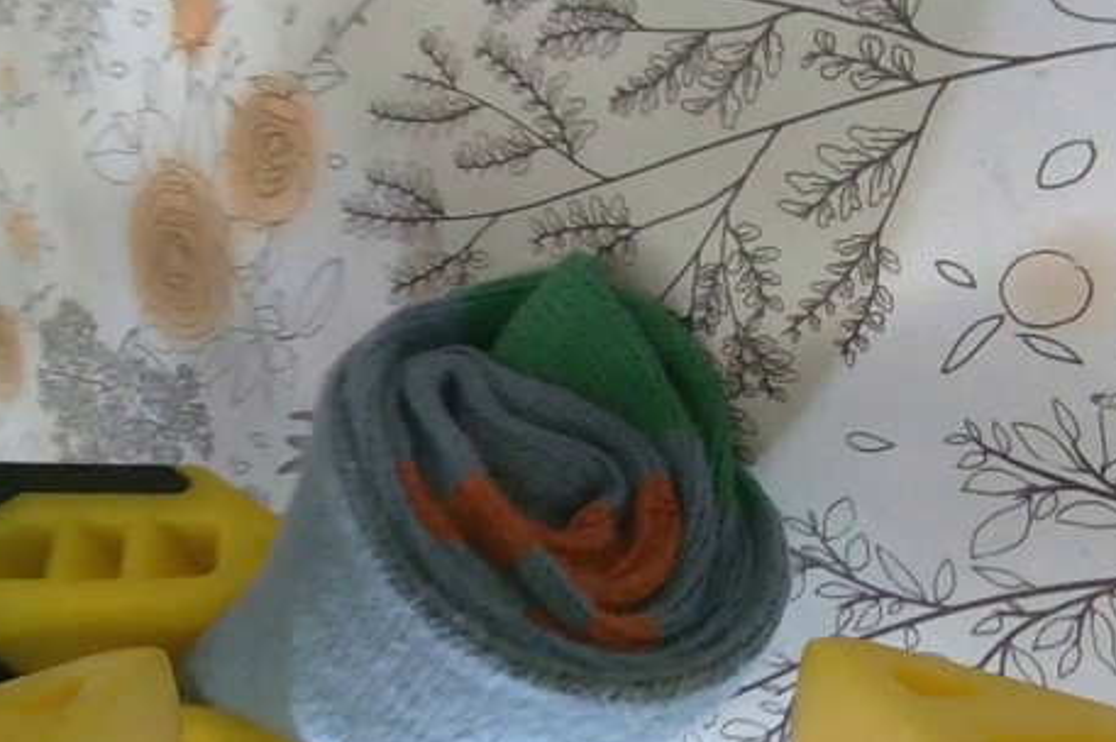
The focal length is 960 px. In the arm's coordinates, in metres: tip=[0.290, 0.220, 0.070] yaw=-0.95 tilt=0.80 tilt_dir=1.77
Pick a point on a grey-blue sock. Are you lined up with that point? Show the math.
Grey-blue sock: at (494, 567)
Spot straight below the gripper: (558, 646)
Error right in the picture ≈ -0.009 m
Error up in the picture ≈ 0.006 m
Picture right, in the arm's axes = (cos(yaw), sin(yaw)) = (cos(-0.95), sin(-0.95)) = (0.582, -0.813)
Picture up, in the arm's axes = (-sin(yaw), cos(yaw)) = (0.813, 0.582)
Move = error right × picture right + error up × picture up = -0.009 × (0.582, -0.813) + 0.006 × (0.813, 0.582) = (0.000, 0.011) m
Target = tip + move = (0.290, 0.220) + (0.000, 0.011) = (0.290, 0.231) m
Length of the move = √(0.000² + 0.011²) = 0.011 m
Lined up (within 0.02 m)? 0.011 < 0.02, so yes
